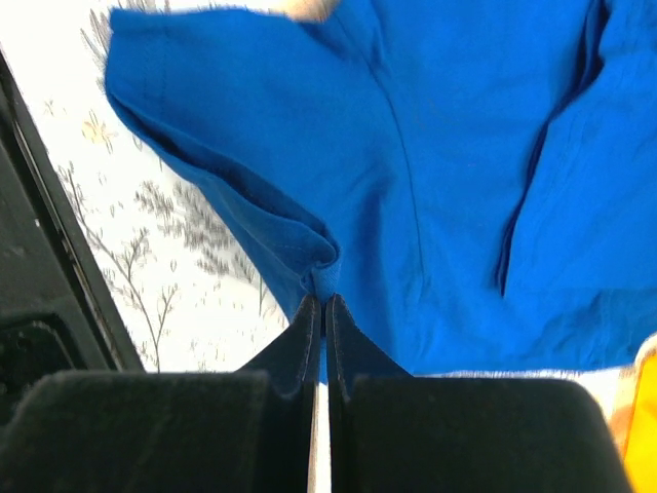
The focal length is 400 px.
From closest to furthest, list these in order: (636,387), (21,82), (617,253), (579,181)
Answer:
(21,82)
(579,181)
(617,253)
(636,387)

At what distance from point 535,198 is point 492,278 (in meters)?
0.052

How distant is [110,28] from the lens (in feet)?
0.505

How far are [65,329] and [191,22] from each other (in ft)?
0.512

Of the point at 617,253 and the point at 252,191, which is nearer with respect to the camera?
the point at 252,191

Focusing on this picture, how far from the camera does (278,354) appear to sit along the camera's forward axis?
0.088m

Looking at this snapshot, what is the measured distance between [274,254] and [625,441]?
0.387 meters

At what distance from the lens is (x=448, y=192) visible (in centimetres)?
21.1

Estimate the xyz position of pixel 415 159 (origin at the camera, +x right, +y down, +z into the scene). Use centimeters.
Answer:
(4.2, -4.5, 19.8)

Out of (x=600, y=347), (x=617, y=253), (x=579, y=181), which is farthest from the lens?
(x=600, y=347)

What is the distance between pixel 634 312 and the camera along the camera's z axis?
0.278m

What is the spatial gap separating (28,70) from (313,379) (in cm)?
16.6

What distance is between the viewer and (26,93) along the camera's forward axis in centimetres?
15.7

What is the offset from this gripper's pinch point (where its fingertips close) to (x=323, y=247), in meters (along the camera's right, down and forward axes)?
(-0.001, -0.021, 0.003)

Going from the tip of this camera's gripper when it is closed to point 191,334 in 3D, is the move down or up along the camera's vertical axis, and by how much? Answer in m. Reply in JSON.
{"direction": "down", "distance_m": 0.025}

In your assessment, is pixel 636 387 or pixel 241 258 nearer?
pixel 241 258

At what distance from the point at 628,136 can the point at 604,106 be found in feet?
0.095

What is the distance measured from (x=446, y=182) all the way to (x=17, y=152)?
193 mm

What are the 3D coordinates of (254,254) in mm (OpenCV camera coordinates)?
(-34, 1, 184)

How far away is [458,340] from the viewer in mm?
257

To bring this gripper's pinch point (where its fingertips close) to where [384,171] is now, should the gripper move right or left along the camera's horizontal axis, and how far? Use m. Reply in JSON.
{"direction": "right", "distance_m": 0.028}

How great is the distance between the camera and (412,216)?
21.0 centimetres

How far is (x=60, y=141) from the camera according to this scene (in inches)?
6.52

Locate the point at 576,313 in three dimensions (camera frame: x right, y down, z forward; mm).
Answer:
(167, 42, 270)

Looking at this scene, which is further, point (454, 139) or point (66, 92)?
point (454, 139)

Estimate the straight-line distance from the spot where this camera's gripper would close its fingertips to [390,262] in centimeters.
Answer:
7.6

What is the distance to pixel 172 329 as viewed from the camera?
212 millimetres
